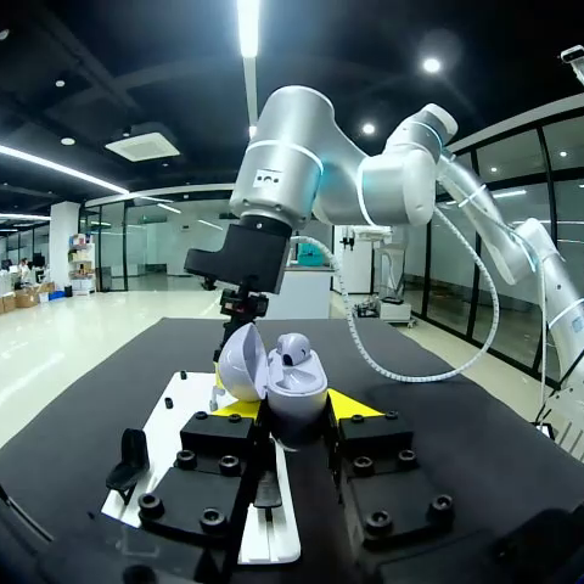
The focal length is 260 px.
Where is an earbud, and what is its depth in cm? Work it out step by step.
Location: (293, 346)
Edge pixels: (293, 333), (293, 365)
Size in the image = 365 - 333 = 32 px
Actual size ≈ 1.5 cm
Distance from the camera = focal length × actual size / size in the image = 260 × 1.5 / 32 = 12.2 cm
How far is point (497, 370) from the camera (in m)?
1.680
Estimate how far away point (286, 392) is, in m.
0.104
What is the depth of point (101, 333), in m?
2.190
